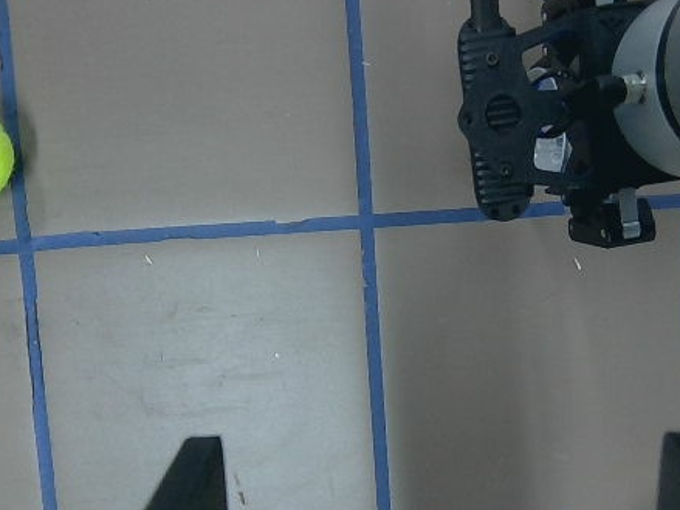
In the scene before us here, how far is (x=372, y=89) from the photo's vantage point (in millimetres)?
505

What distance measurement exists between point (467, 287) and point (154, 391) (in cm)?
23.4

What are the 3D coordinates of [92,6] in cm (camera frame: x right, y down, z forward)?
(-16.8, -16.8, 50.9)

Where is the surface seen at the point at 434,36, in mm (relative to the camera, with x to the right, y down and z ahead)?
(66, -151, 502)

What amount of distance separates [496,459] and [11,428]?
34.6 centimetres

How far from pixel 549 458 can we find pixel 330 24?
345 millimetres

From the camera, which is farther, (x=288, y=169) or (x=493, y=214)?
(x=288, y=169)

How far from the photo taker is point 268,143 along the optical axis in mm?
510

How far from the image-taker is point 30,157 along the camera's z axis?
1.690ft

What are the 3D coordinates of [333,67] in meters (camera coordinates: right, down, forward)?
(-0.004, -0.129, 0.506)

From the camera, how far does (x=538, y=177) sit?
0.983 ft

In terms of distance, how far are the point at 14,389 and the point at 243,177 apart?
221 millimetres

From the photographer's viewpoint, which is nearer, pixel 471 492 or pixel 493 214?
pixel 493 214

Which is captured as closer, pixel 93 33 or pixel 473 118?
pixel 473 118

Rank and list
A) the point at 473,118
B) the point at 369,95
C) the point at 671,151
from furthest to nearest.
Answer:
1. the point at 369,95
2. the point at 473,118
3. the point at 671,151

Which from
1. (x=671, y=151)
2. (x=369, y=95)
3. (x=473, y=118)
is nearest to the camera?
(x=671, y=151)

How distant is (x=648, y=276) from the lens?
0.506 m

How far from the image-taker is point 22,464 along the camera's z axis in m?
0.527

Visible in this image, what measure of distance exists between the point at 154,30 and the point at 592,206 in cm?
31.8

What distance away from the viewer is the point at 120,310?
519 millimetres

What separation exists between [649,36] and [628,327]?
307mm

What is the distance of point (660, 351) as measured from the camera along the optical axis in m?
0.508

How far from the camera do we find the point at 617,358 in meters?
0.510
